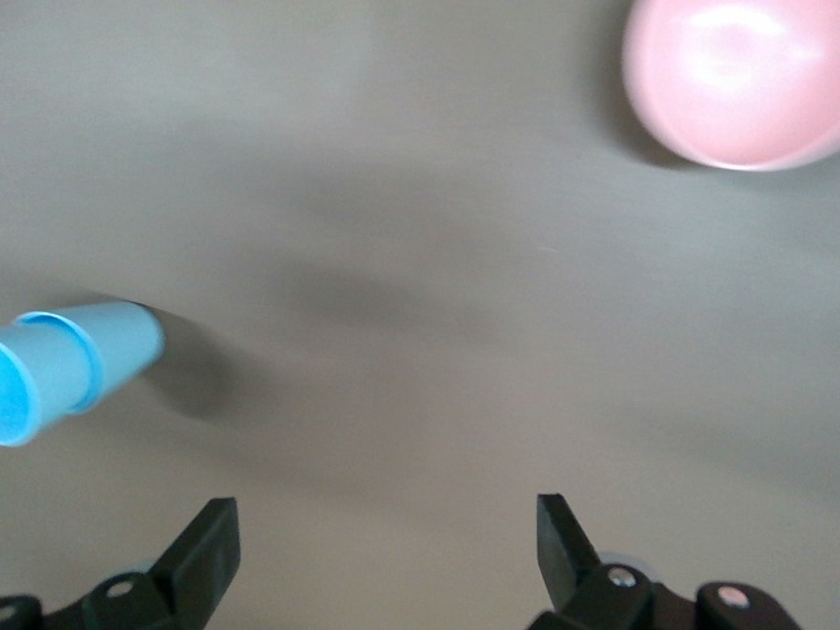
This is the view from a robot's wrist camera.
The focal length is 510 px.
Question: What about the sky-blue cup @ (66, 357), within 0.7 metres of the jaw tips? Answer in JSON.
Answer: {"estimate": true}

